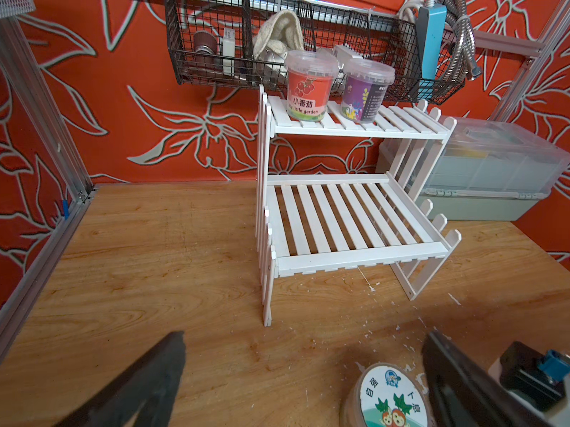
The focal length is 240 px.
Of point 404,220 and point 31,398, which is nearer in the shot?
point 31,398

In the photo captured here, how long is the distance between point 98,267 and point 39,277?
0.089 metres

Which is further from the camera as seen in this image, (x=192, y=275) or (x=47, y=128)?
(x=47, y=128)

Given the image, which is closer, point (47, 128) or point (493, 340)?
point (493, 340)

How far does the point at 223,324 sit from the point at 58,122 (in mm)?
523

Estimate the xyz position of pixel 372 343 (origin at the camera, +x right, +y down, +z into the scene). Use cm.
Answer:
(14.6, 20.1, 39.3)

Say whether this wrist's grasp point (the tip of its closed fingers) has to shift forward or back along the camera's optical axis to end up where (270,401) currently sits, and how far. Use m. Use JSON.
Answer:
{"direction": "forward", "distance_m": 0.234}

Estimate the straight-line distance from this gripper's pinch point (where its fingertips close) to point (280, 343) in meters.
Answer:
0.321

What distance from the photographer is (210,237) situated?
0.527 m

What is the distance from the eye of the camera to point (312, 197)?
1.875ft

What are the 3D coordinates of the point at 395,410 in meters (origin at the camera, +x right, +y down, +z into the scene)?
(0.122, 0.202, 0.260)

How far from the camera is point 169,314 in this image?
1.327 feet

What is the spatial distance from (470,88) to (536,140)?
219 mm

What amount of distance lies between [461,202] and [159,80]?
2.506ft

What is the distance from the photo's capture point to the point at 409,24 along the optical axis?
1.522ft

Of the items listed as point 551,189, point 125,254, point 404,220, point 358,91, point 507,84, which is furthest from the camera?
point 507,84

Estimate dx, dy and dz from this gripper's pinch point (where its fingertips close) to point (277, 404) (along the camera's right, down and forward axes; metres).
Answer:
(-0.016, 0.192, 0.233)

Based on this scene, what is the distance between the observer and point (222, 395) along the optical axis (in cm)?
33.3

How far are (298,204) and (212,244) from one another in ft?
0.652

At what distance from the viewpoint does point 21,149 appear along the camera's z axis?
45.8 centimetres

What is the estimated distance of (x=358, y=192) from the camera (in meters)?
0.471

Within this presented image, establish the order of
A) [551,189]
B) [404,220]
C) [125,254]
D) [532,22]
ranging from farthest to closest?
[551,189]
[532,22]
[125,254]
[404,220]

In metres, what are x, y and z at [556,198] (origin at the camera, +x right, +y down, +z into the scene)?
(0.762, -0.038, 0.618)

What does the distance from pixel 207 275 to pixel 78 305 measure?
19.1 centimetres

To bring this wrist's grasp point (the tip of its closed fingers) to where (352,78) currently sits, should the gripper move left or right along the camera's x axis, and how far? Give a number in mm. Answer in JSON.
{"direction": "right", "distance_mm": 84}

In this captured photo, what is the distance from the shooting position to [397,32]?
0.511 m

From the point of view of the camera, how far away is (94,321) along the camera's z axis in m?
0.390
